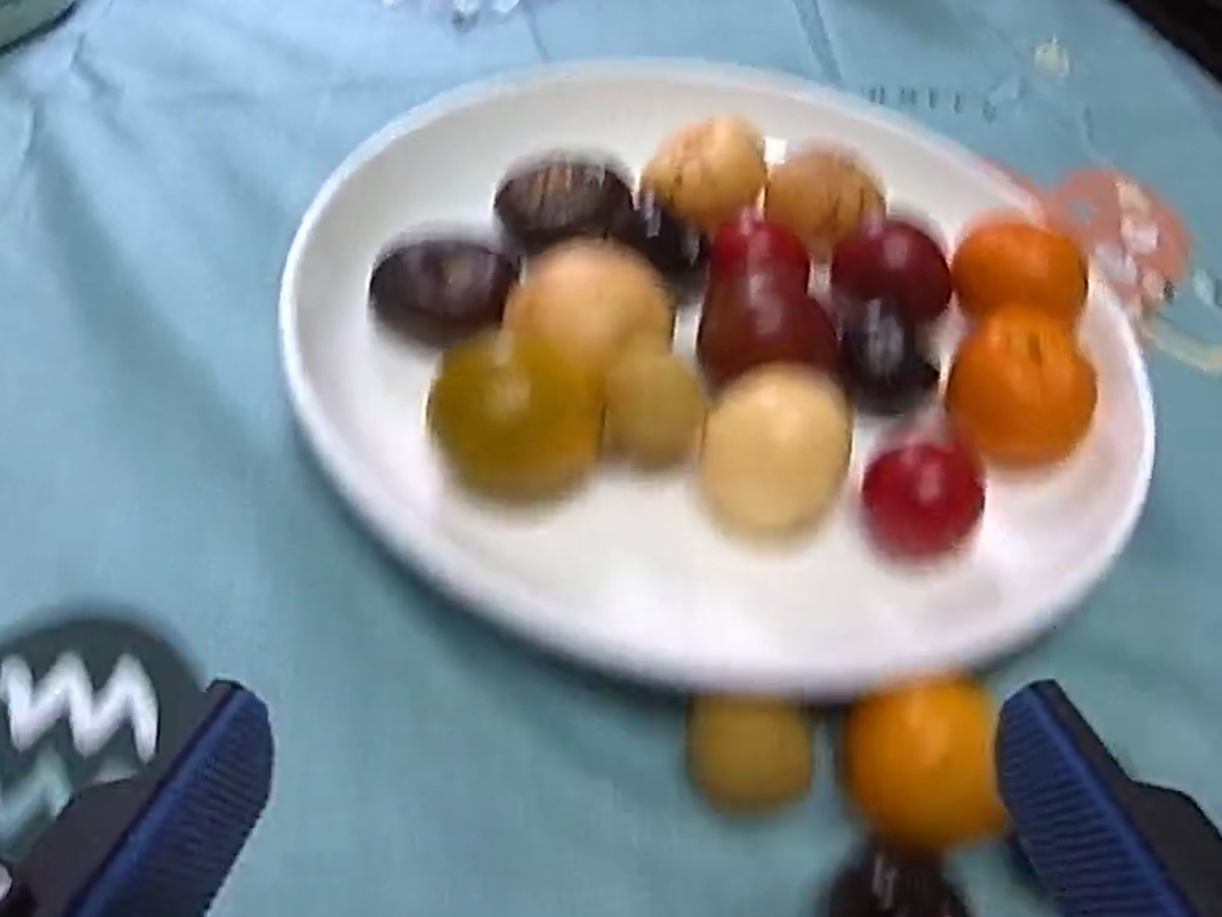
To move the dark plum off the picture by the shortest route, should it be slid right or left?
Right
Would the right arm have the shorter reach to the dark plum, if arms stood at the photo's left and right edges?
Yes
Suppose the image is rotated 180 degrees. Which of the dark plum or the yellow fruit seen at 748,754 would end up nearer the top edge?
The dark plum
